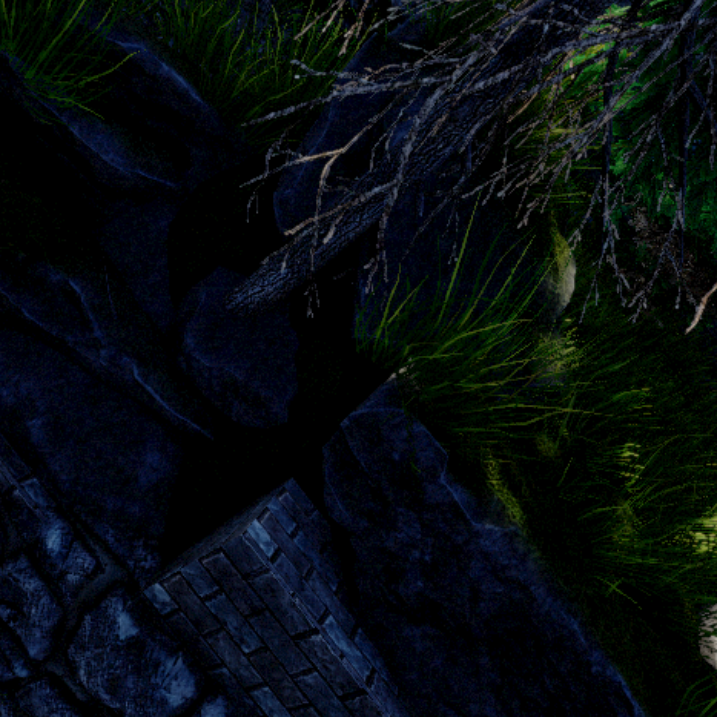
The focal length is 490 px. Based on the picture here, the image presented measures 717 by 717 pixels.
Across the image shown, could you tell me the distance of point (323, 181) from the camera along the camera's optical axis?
7.78 ft

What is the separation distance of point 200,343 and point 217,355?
0.13 metres

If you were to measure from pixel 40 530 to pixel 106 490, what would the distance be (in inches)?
16.1

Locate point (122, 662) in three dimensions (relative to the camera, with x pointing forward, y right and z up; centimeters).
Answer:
(262, -129, -165)

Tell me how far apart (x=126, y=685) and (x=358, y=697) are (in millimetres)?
1278

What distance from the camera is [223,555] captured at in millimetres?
2366

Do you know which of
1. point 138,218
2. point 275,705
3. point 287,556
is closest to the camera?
point 287,556

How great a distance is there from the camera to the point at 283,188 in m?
3.11

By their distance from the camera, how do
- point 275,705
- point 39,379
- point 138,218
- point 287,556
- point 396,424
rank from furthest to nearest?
point 138,218 > point 39,379 > point 275,705 > point 287,556 > point 396,424

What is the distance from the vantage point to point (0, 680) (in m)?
2.83

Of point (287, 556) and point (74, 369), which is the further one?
point (74, 369)

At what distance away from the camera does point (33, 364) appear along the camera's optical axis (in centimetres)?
291

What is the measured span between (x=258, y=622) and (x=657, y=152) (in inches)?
139

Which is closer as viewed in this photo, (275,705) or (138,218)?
(275,705)

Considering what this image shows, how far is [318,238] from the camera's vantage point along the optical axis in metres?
2.66

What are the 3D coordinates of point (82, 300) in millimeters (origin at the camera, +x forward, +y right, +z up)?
(2880, -1659, 350)

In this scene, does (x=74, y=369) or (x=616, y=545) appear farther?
(x=74, y=369)

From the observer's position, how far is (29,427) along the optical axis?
9.46 ft

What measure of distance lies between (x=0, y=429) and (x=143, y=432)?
2.76 ft

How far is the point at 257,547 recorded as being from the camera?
229cm

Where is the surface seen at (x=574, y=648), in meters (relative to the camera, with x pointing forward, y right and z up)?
(2.34, 1.01, -1.36)

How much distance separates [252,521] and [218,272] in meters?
1.62

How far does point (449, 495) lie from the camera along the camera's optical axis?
2268 mm
